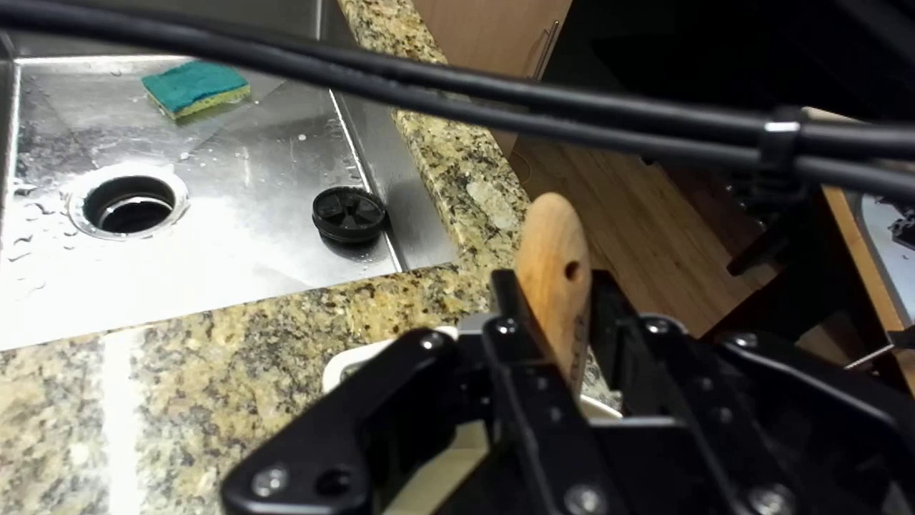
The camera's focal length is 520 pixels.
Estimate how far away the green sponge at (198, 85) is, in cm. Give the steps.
Physical span ≈ 11.3 cm
Edge pixels: (154, 99), (239, 73)
Apparent span = √((239 − 154)² + (99 − 73)²) = 89 px
Distance = focal length × physical span ÷ apparent span = 520 × 11.3 ÷ 89 = 66.0 cm
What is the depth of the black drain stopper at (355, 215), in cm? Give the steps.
Physical span ≈ 8.4 cm
Edge pixels: (312, 215), (385, 215)
Apparent span = 385 − 312 = 73 px
Distance = focal length × physical span ÷ apparent span = 520 × 8.4 ÷ 73 = 59.8 cm
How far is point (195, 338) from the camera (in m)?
0.35
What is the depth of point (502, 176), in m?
0.52
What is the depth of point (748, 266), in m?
1.76
